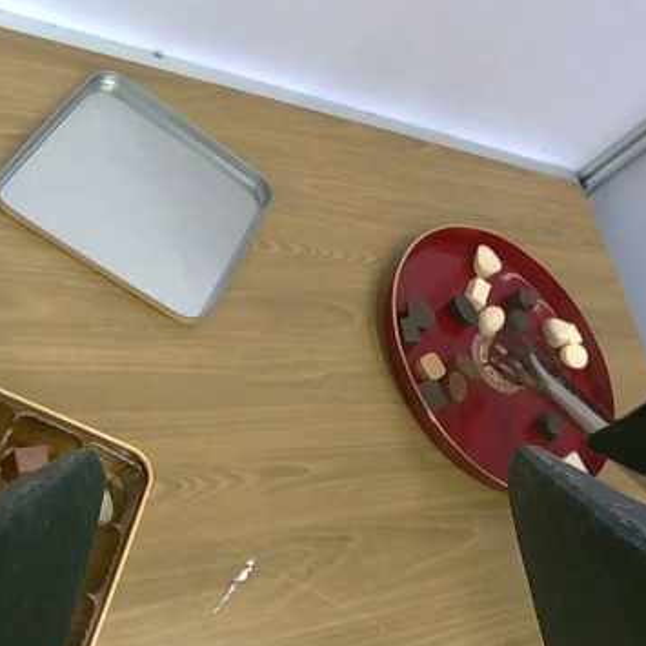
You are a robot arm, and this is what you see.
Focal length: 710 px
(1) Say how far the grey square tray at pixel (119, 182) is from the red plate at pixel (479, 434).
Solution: roughly 0.392m
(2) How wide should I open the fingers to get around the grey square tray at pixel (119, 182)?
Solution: Something like 0.187m.
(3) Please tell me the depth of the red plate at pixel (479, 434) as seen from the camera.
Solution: Roughly 0.671m.
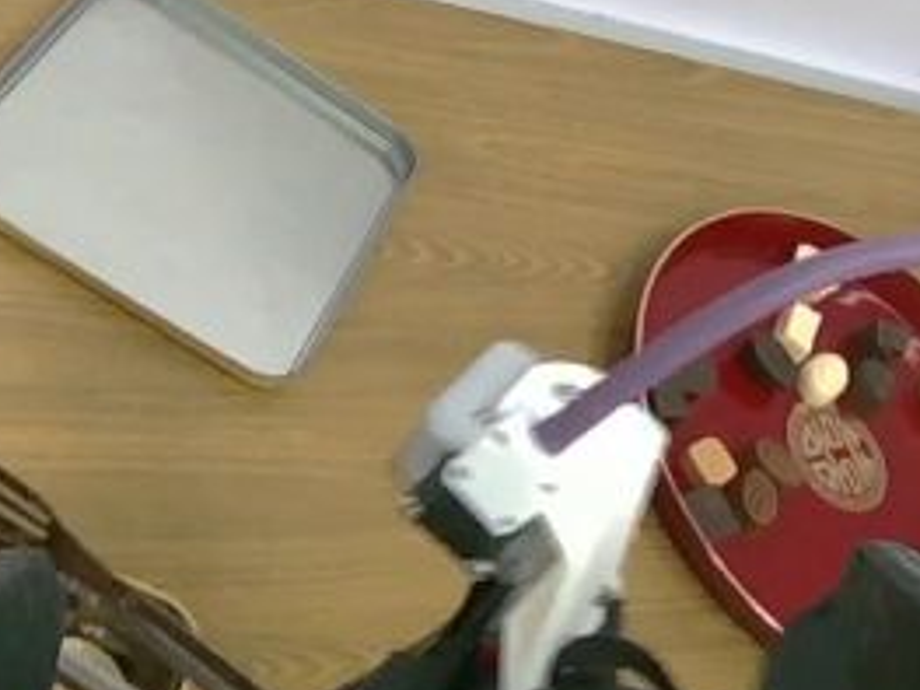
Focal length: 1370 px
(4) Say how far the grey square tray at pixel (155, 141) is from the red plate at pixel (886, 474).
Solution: roughly 0.440m
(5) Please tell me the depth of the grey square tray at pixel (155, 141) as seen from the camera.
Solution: Roughly 0.648m.
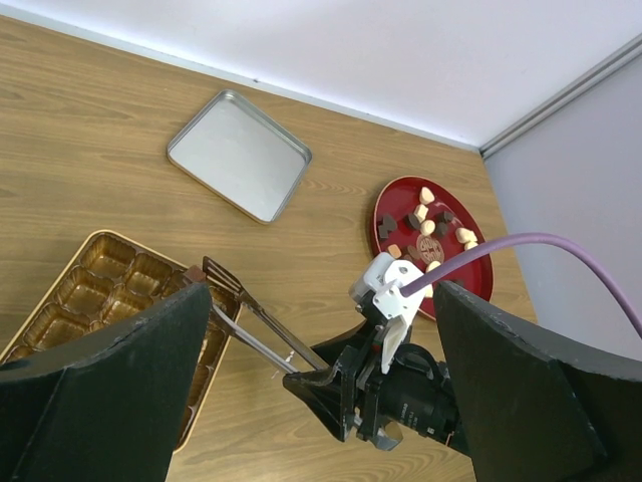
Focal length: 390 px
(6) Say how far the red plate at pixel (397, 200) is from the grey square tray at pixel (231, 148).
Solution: roughly 0.328m
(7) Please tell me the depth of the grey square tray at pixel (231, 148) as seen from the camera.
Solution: Roughly 0.611m.
